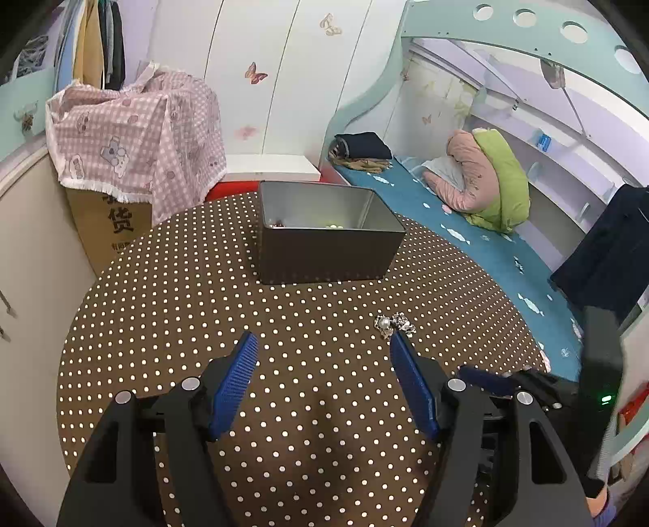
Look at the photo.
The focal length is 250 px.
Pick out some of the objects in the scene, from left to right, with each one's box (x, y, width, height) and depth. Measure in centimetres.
1. white box: [221, 154, 99, 28]; 118.3 cm
2. dark metal box: [257, 181, 149, 103]; 21.3 cm
3. folded dark clothing: [333, 132, 60, 28]; 132.3 cm
4. blue bed sheet: [336, 160, 245, 220]; 101.8 cm
5. pink pillow: [423, 130, 76, 82]; 115.3 cm
6. green pillow: [466, 129, 64, 104]; 113.7 cm

